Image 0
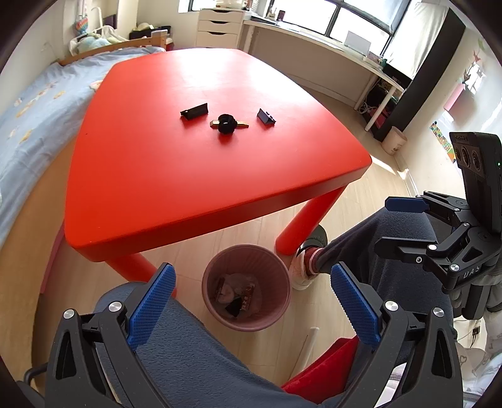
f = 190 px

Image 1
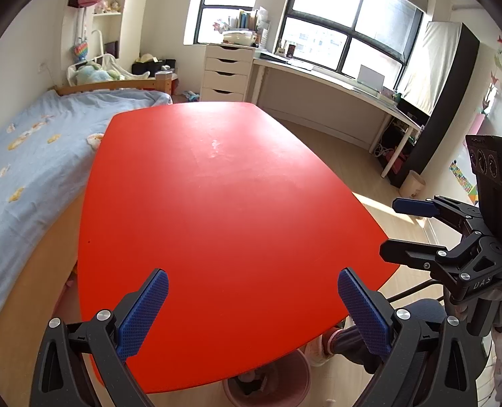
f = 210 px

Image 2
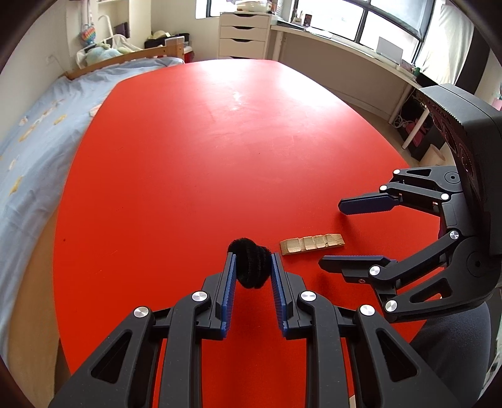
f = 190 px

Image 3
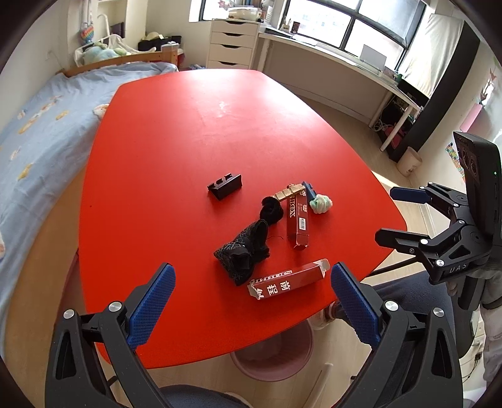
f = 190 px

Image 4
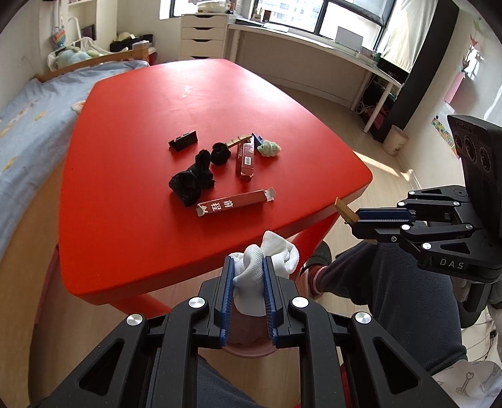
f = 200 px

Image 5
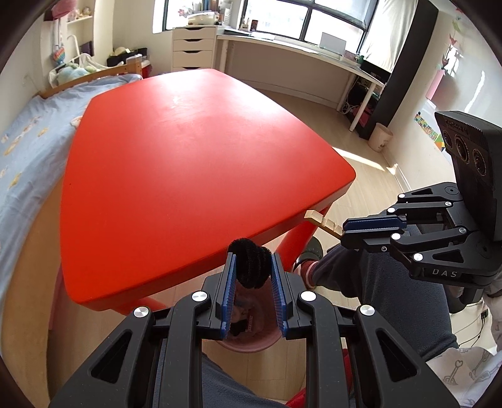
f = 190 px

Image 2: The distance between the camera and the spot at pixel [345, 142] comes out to 25.7 centimeters.
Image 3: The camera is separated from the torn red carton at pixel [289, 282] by 18.4 centimeters.
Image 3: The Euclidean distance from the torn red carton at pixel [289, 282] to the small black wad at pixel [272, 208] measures 8.7 centimeters.
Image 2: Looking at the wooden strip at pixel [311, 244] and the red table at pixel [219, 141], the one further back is the red table.
